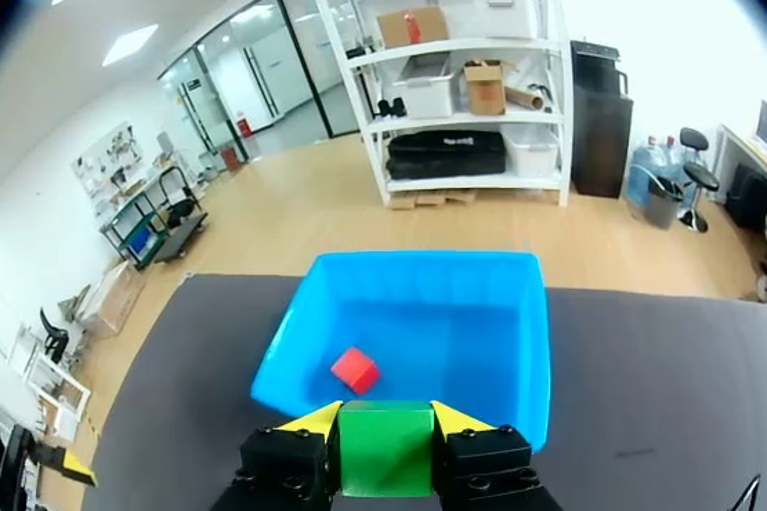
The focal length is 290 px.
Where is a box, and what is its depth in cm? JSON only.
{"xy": [426, 272], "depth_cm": 28.5}
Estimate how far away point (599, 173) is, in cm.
133.4
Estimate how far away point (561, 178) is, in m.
1.353
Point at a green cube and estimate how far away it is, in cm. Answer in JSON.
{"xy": [386, 449], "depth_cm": 8.9}
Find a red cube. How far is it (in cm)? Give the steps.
Position in the image: (357, 372)
Endpoints: (342, 355), (372, 385)
Size in the image = √((372 - 342)² + (385 - 355)²) = 42 px
True size ≈ 4.0 cm
Depth = focal length × true size / size in the image = 290 × 4.0 / 42 = 27.6 cm
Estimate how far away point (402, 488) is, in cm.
8.5
